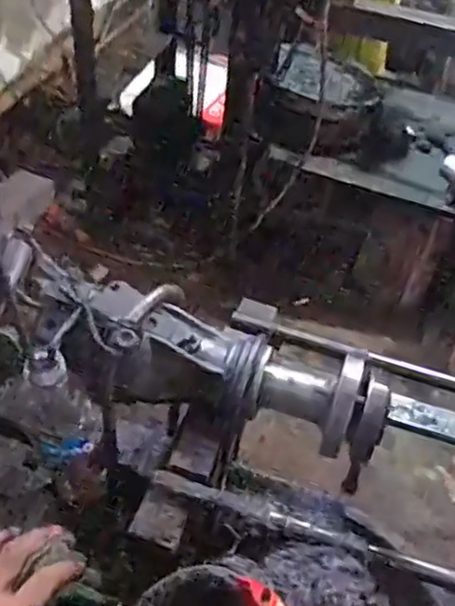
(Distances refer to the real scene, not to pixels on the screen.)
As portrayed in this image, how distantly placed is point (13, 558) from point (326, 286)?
1.297 m

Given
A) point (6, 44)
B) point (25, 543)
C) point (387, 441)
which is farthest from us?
point (6, 44)

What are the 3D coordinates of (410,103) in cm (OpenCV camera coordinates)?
(45.1, -48.6, 177.5)

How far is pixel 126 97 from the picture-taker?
6.535 feet

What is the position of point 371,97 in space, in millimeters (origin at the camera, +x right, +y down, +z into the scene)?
(332, -470, 1663)

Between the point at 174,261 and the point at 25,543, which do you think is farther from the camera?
the point at 174,261

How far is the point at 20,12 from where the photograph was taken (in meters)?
2.176

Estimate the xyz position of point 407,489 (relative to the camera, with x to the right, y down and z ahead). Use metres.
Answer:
(0.383, 0.396, 1.443)

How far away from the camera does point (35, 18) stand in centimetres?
231.7

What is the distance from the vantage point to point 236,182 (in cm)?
166.1

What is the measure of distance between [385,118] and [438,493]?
3.039 ft

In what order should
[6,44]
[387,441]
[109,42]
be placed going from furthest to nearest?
[109,42] → [6,44] → [387,441]

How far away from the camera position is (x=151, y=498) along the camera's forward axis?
1.803 feet

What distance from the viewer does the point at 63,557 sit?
1.759 feet

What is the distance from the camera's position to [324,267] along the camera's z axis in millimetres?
1711

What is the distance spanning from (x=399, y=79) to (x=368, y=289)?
1.721ft

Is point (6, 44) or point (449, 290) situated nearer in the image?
point (449, 290)

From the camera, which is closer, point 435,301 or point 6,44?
point 435,301

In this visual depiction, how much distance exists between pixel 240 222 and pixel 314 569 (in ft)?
3.999

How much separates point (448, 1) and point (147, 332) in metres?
1.438

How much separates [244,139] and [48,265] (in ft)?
3.612

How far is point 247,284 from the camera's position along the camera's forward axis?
5.575 ft

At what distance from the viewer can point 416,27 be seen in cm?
172.7
